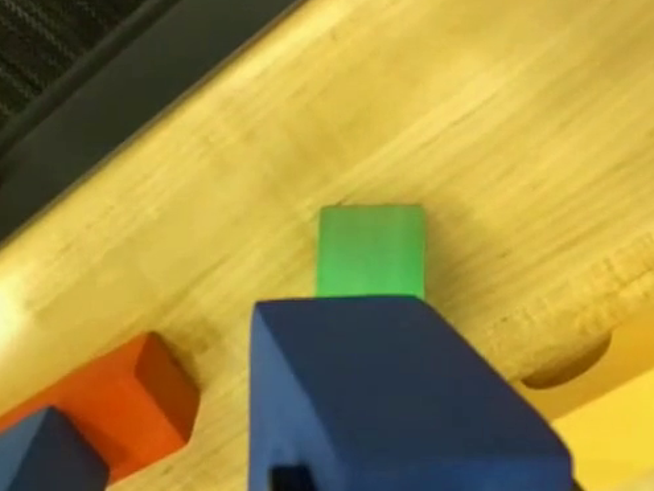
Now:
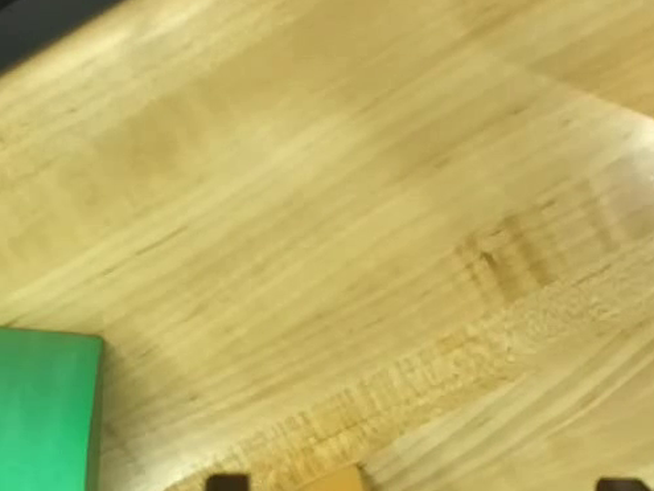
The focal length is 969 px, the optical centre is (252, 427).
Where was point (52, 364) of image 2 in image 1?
[383, 233]
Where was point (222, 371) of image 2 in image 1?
[530, 226]
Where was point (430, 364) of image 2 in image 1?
out of view
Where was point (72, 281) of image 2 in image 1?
[395, 157]
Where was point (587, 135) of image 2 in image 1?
out of view
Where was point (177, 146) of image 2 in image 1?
[489, 20]
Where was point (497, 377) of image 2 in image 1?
out of view
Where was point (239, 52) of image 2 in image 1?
out of view
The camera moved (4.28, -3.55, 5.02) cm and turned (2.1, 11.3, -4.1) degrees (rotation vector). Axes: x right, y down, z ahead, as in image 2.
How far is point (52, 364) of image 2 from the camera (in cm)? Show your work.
In image 1: (383, 233)
Lens distortion: small
Corrected for the turn = (383, 233) rotated by (-2.1, -11.3, 4.1) degrees = (203, 274)
Parallax in x = 203 − 52 = 151 px
Pixels from centre = 203 − 252 = -49 px
Depth = (focal length × move right − pixels from centre × move ahead) / parallax = (969 × 4.28 − (-49) × 5.02) / 151 = (4147.32 − (-245.98)) / 151 = 4393.3 / 151 = 29.1 cm
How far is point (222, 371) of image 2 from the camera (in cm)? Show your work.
In image 1: (530, 226)
Lens distortion: small
Corrected for the turn = (530, 226) rotated by (-2.1, -11.3, 4.1) degrees = (342, 282)
Parallax in x = 342 − 222 = 120 px
Pixels from centre = 342 − 252 = 90 px
Depth = (focal length × move right − pixels from centre × move ahead) / parallax = (969 × 4.28 − 90 × 5.02) / 120 = (4147.32 − 451.8) / 120 = 3695.52 / 120 = 30.8 cm
